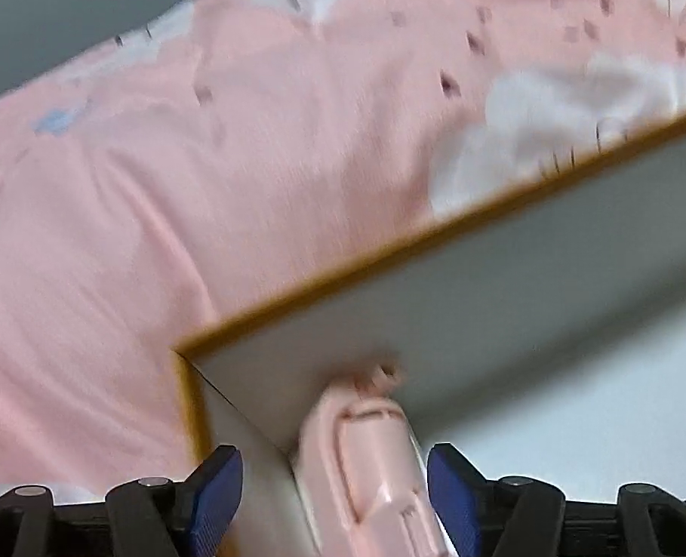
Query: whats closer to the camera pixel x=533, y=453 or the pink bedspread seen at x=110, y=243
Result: pixel x=533, y=453
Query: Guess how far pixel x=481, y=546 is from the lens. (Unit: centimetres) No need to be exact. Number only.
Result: 9
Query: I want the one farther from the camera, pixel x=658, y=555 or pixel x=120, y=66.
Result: pixel x=120, y=66
